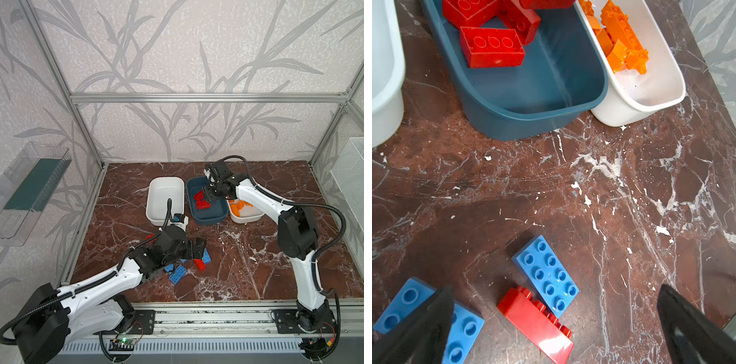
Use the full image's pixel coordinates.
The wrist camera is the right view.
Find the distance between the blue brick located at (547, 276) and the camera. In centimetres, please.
18.8
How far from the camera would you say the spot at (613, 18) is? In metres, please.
0.311
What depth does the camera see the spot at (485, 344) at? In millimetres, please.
171
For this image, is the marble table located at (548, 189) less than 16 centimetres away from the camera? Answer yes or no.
no
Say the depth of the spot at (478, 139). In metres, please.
0.216
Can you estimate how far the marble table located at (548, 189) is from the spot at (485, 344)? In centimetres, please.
14.4
